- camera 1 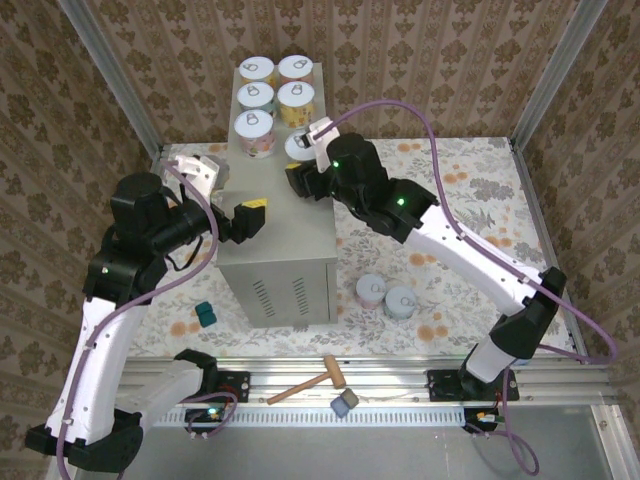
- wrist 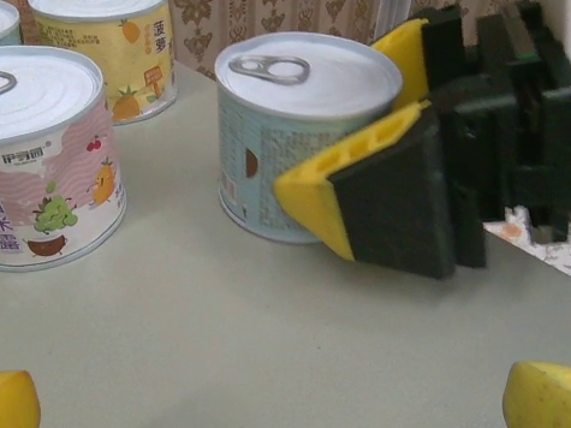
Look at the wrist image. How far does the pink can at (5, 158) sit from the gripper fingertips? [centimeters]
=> approx 11.8cm
